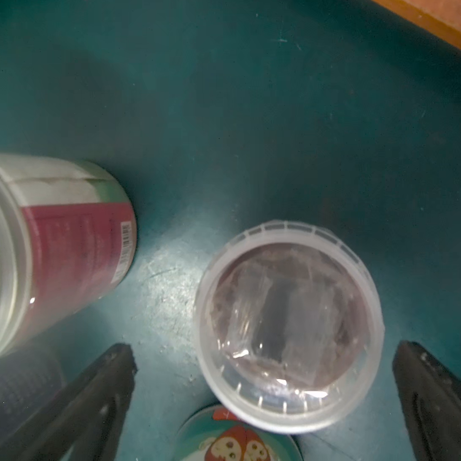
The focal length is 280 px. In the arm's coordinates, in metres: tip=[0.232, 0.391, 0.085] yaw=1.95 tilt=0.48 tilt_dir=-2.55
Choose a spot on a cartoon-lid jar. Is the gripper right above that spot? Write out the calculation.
Cartoon-lid jar: at (235, 440)
Going straight down, the gripper lands at: (274, 293)
Error right in the picture ≈ -0.017 m
Error up in the picture ≈ -0.062 m
Picture right, in the arm's axes = (cos(yaw), sin(yaw)) = (cos(1.95), sin(1.95)) = (-0.370, 0.929)
Picture up, in the arm's axes = (-sin(yaw), cos(yaw)) = (-0.929, -0.370)
Move = error right * picture right + error up * picture up = -0.017 * (-0.370, 0.929) + (-0.062) * (-0.929, -0.370) = (0.064, 0.007) m
New position = tip + move = (0.232, 0.391) + (0.064, 0.007) = (0.296, 0.398) m
Distance to move = sqrt(0.064^2 + 0.007^2) = 0.064 m
Lined up (within 0.02 m)? 0.064 >= 0.02, so no
